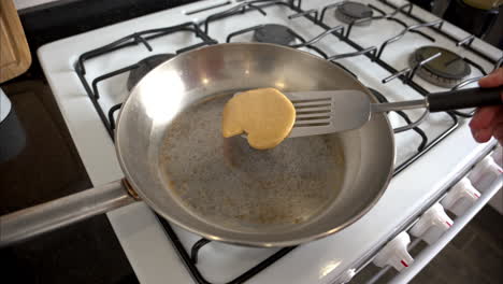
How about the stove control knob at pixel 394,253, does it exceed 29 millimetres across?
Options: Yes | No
Yes
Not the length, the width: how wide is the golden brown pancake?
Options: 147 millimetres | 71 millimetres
71 millimetres
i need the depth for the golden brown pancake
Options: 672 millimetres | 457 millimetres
457 millimetres
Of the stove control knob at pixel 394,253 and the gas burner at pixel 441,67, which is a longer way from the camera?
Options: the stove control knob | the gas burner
the gas burner
